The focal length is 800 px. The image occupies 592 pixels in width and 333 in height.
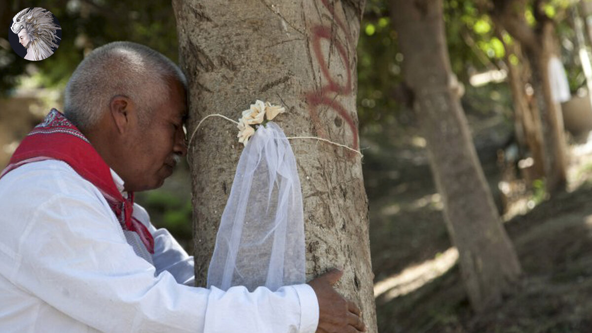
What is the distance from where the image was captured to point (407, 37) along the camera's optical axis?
793 cm

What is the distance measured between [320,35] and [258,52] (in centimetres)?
24

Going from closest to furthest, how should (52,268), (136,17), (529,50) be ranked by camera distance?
(52,268), (136,17), (529,50)

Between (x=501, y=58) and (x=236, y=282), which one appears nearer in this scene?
(x=236, y=282)

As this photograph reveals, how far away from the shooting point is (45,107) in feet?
64.3

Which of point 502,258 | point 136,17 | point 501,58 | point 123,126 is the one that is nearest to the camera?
point 123,126

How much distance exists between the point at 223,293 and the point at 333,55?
0.91 meters

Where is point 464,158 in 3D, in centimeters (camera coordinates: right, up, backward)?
(163, 8, -771)

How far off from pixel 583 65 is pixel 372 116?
3502 millimetres

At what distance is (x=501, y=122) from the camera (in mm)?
20703

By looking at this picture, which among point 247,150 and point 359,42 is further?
point 359,42

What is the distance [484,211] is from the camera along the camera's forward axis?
25.3ft

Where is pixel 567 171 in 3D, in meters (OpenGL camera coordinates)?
(3.94, -0.08, -11.64)

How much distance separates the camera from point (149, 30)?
8906mm

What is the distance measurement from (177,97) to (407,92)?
5601 mm

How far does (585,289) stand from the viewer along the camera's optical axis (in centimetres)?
670

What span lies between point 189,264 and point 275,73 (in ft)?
2.87

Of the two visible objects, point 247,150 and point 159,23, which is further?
point 159,23

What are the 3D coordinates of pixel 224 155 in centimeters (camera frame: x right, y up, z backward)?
(-22, 3, -251)

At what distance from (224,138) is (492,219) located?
223 inches

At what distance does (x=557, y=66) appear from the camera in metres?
11.1

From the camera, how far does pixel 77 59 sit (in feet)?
30.3

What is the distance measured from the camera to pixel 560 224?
903 cm
